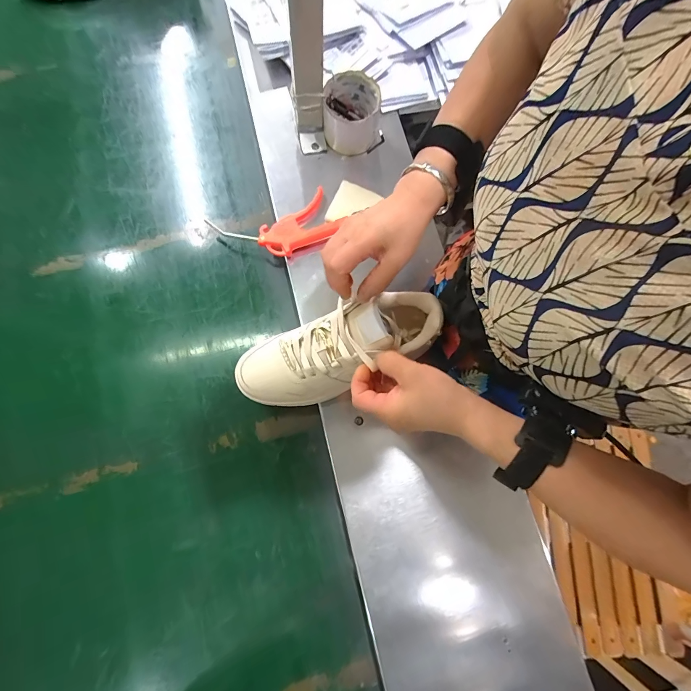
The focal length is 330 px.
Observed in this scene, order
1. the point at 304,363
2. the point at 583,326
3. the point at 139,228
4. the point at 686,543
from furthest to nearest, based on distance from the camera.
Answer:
the point at 139,228 → the point at 304,363 → the point at 686,543 → the point at 583,326

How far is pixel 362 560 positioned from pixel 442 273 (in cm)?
37.0

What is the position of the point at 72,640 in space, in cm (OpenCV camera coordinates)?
(-32.1, 34.6, 39.3)

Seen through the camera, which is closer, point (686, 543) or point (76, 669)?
point (686, 543)

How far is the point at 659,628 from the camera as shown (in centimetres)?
55.3

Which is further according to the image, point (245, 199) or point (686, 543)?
point (245, 199)

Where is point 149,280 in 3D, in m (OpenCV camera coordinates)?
(-0.286, -0.095, 0.489)

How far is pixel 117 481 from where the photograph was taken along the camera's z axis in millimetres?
437

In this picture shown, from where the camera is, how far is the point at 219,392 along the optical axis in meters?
0.47

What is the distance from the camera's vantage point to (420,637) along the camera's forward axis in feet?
1.30

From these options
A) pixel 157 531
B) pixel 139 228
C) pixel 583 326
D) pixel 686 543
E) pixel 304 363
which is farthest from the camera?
pixel 139 228

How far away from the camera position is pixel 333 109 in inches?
18.93

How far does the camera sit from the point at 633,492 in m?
0.24

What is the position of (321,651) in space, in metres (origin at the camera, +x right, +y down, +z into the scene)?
(-0.029, 0.370, 0.405)

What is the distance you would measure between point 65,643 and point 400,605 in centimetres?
39.6

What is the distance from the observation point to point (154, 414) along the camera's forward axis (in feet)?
1.50

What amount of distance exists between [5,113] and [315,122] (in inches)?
18.58

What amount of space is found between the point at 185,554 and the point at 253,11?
2.720 feet

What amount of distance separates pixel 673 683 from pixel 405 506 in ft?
3.64

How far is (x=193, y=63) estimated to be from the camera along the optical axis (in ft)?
1.93

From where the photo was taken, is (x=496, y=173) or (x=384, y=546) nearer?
(x=496, y=173)

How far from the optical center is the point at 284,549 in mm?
432

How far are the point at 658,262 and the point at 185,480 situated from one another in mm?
507
